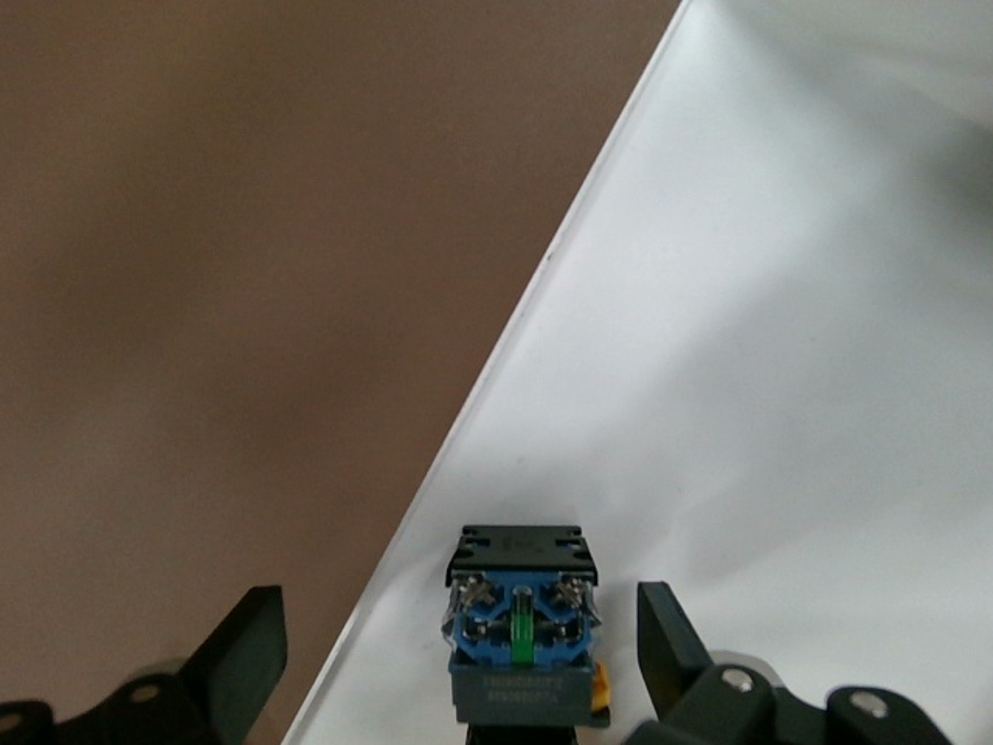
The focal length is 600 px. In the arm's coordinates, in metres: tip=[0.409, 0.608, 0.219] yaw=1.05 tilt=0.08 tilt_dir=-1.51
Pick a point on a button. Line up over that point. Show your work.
Button: pixel (520, 623)
Spot straight below the gripper: (460, 593)
Error right in the picture ≈ 0.017 m
Error up in the picture ≈ 0.002 m
Picture right, in the arm's axes = (cos(yaw), sin(yaw)) = (cos(1.05), sin(1.05)) = (0.498, 0.867)
Picture up, in the arm's axes = (-sin(yaw), cos(yaw)) = (-0.867, 0.498)
Move = error right * picture right + error up * picture up = 0.017 * (0.498, 0.867) + 0.002 * (-0.867, 0.498) = (0.007, 0.016) m
New position = tip + move = (0.409, 0.608) + (0.007, 0.016) = (0.416, 0.624) m
Length of the move = sqrt(0.007^2 + 0.016^2) = 0.017 m
Lined up before the move (within 0.02 m)? 0.017 < 0.02, so yes
